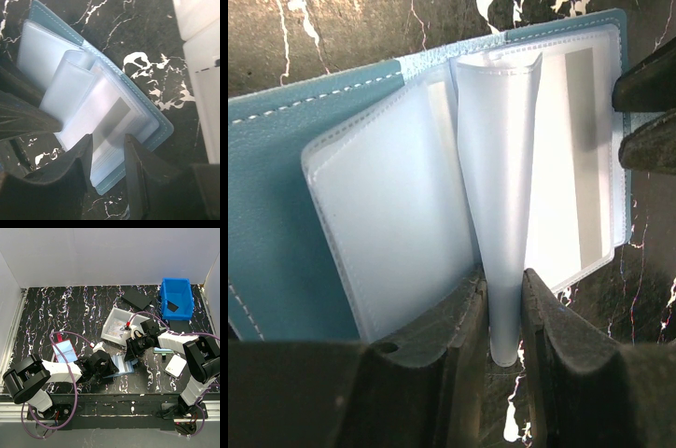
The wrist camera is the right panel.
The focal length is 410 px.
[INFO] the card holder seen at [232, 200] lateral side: left
